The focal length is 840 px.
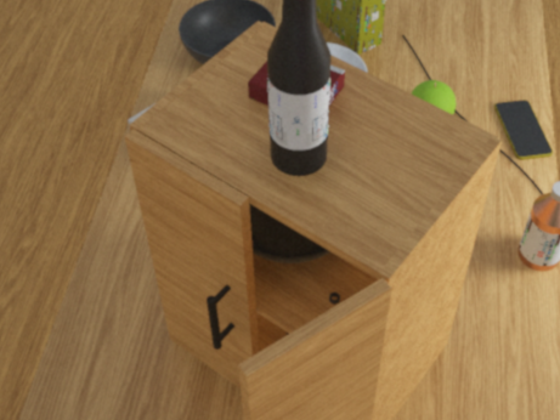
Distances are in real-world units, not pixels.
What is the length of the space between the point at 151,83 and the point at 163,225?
25.98 inches

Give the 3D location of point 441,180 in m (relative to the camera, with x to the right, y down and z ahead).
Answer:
(0.168, -0.031, 0.868)

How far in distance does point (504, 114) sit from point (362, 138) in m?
0.703

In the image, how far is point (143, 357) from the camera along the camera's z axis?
123.4 centimetres

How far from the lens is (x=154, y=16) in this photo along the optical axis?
2741mm

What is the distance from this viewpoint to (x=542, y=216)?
123.4 cm

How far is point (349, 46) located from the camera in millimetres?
1657

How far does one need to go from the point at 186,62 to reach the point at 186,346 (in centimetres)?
63.5

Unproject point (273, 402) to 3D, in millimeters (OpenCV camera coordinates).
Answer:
(-6, 182, 803)

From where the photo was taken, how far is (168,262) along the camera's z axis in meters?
1.066

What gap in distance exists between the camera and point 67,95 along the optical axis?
2.513m

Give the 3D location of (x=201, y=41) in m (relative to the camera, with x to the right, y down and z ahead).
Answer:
(-0.154, -0.329, 1.652)

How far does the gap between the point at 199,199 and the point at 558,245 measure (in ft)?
2.059

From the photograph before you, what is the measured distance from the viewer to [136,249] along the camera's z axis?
1.356m

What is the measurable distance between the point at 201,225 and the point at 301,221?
148 millimetres

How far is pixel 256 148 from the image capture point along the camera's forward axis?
2.952 ft

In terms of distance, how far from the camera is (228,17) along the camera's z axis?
167.3 centimetres
